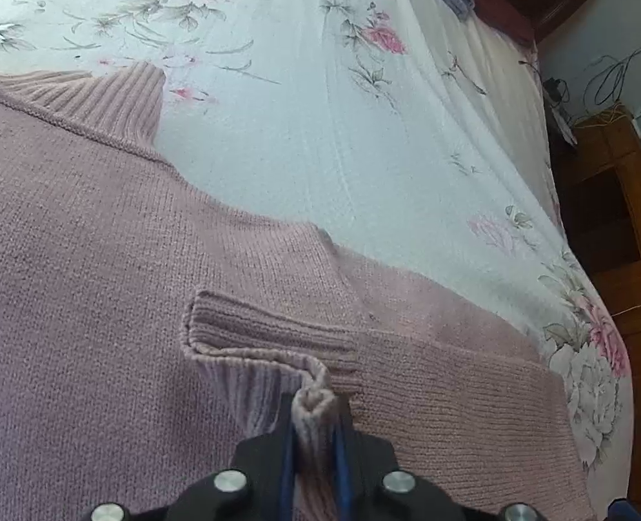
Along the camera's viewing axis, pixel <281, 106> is 40 centimetres out.
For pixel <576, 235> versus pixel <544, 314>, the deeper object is pixel <576, 235>.
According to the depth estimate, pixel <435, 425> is 16 centimetres from the camera.
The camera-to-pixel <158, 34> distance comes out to 39 centimetres.
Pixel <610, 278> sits 156 centimetres from the camera.
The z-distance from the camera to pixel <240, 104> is 37 centimetres.
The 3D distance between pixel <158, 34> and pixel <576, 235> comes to 214 centimetres.
